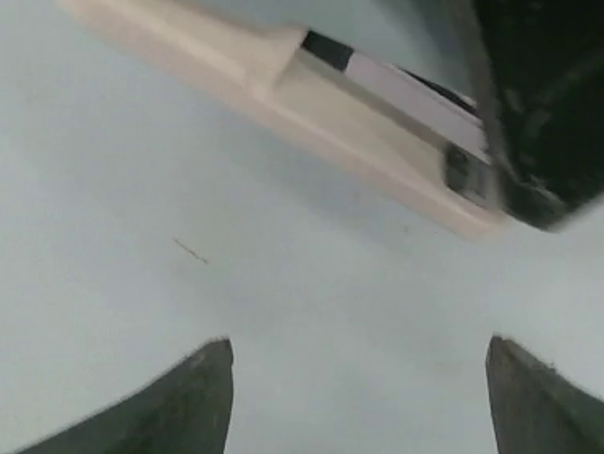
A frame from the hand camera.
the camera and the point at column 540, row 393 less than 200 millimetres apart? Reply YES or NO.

YES

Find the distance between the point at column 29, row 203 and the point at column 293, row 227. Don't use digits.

one hundred eighty-six millimetres

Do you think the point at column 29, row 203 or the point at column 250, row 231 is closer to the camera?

the point at column 250, row 231

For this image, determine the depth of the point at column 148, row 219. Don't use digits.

three hundred forty-five millimetres

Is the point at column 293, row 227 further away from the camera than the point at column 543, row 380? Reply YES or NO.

YES

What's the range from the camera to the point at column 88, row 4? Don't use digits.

one hundred twelve millimetres

